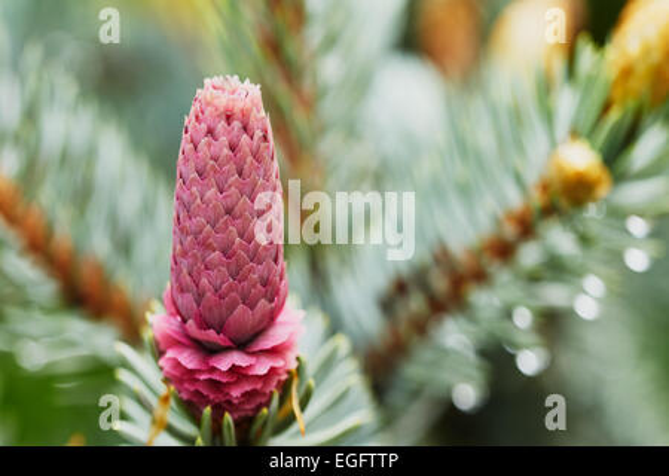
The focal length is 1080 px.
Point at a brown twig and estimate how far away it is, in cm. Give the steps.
Position in the image: (476, 262)
Edge pixels: (366, 360), (598, 155)
Size in pixels = sqrt((598 - 366)**2 + (360 - 155)**2) = 310 px
True size ~ 5.5 cm
Depth = focal length * true size / size in pixels = 1080 * 5.5 / 310 = 19.2 cm
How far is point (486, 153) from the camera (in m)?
0.19
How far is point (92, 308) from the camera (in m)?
0.20
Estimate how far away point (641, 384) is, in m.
0.24
